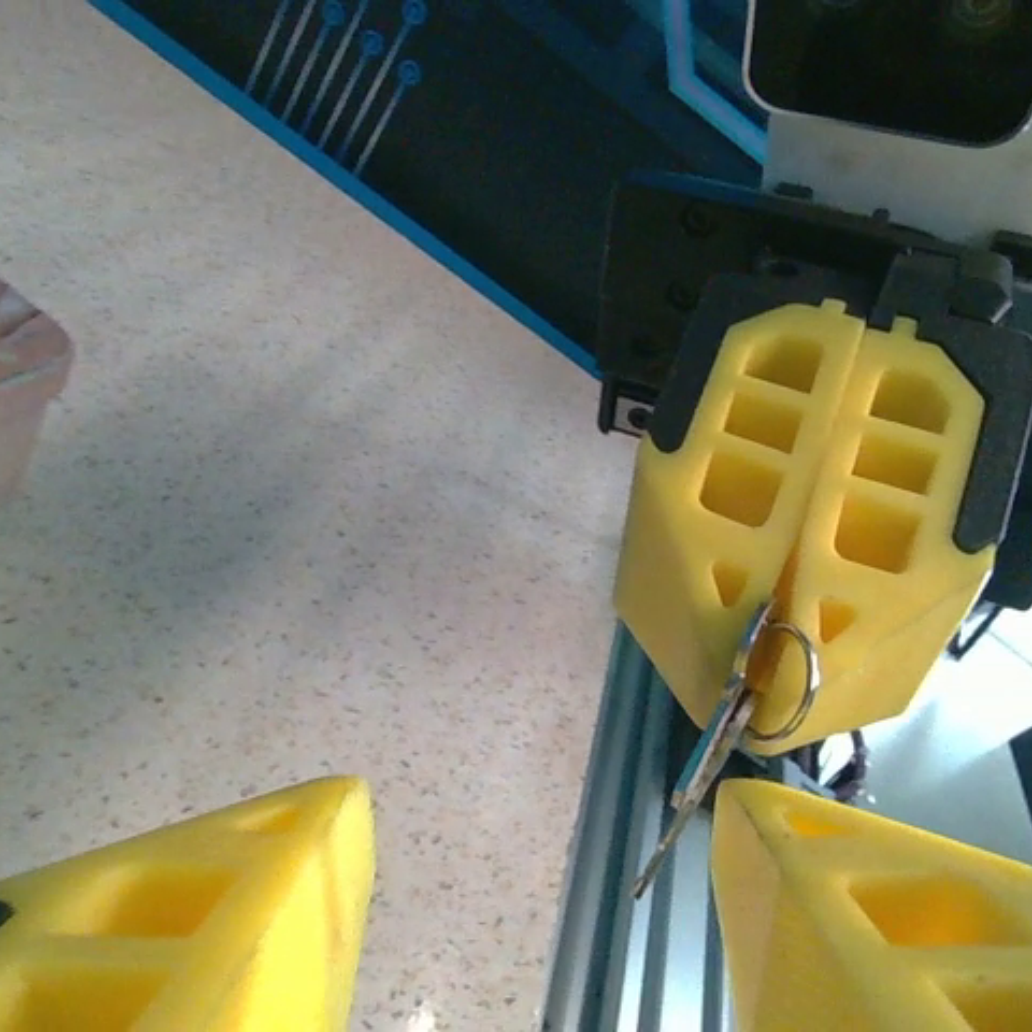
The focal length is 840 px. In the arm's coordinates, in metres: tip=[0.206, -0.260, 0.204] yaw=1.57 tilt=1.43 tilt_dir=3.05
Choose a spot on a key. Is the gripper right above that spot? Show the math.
Key: pixel (721, 742)
Going straight down, the gripper lands: below the image
Error right in the image ≈ 0.023 m
Error up in the image ≈ 0.016 m
Image right, in the arm's axes = (cos(yaw), sin(yaw)) = (cos(1.57), sin(1.57)) = (0.001, 1.000)
Image up, in the arm's axes = (-sin(yaw), cos(yaw)) = (-1.000, 0.001)
Move = error right × image right + error up × image up = 0.023 × (0.001, 1.000) + 0.016 × (-1.000, 0.001) = (-0.016, 0.023) m
Goal = tip + move = (0.206, -0.260) + (-0.016, 0.023) = (0.190, -0.237) m
Length of the move = √((-0.016)² + 0.023²) = 0.028 m
Lined up (within 0.02 m)? 0.028 ≥ 0.02, so no
